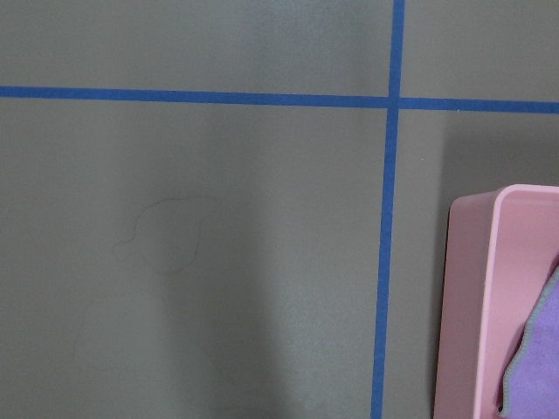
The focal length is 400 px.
I want to know how far pixel (x=98, y=85) is from pixel (x=172, y=373). Report lengths in m. Use a full sentence.
The distance from pixel (x=98, y=85) to pixel (x=172, y=373) is 0.273 meters.
From the camera, how far is pixel (x=265, y=70), in m? Use a full sentence.
The camera sees pixel (x=265, y=70) at a depth of 0.359 meters.
Which one is deeper in the image, pixel (x=307, y=24) or pixel (x=474, y=289)? Use a full sentence.
Of the pair pixel (x=474, y=289) and pixel (x=307, y=24), the one farther out is pixel (x=307, y=24).
what's the real distance pixel (x=265, y=70) to pixel (x=514, y=250)
Report lengths in m. Use a full sentence.
distance from pixel (x=265, y=70) to pixel (x=514, y=250) is roughly 0.272 meters
